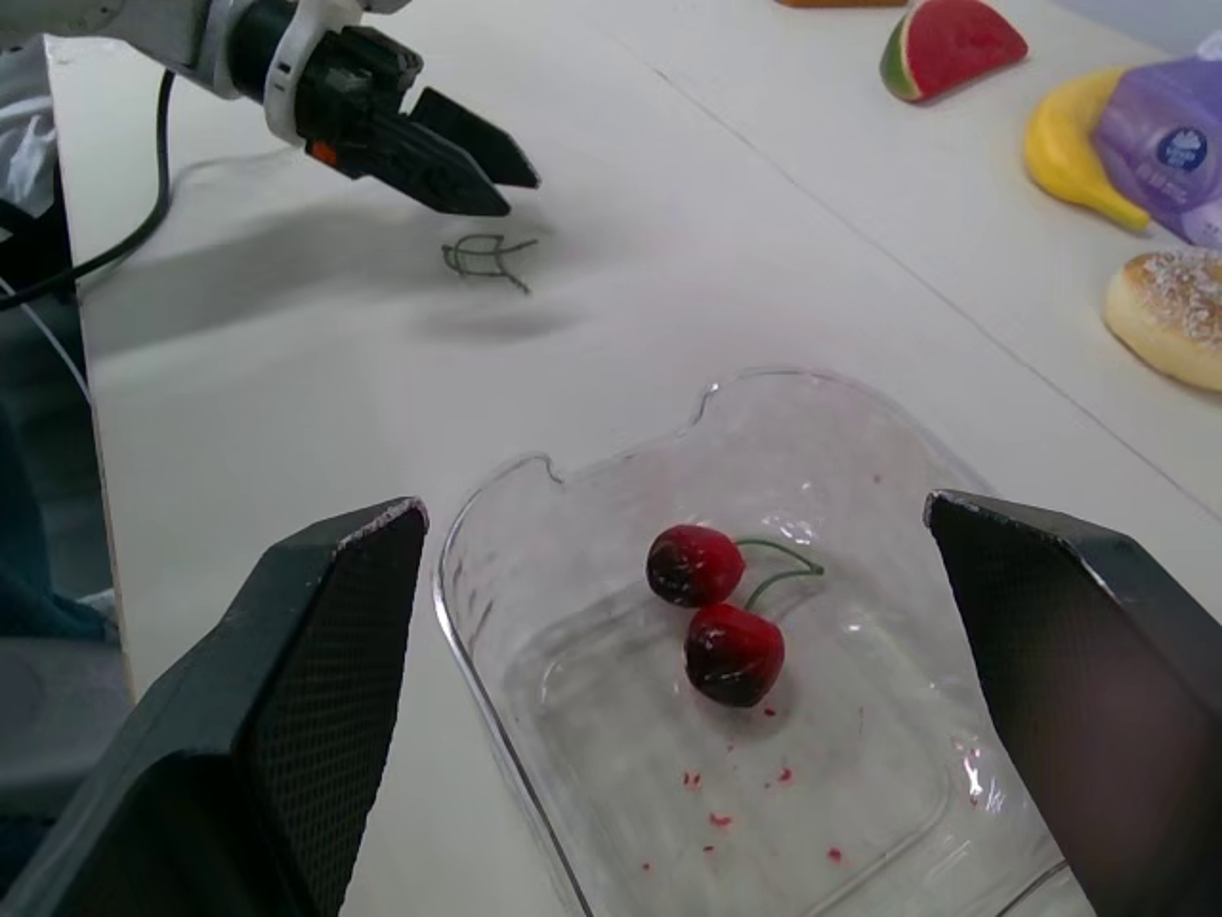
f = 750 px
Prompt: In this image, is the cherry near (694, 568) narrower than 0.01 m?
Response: No

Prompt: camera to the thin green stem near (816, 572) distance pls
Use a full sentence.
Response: The thin green stem near (816, 572) appears at a camera distance of 0.269 m.

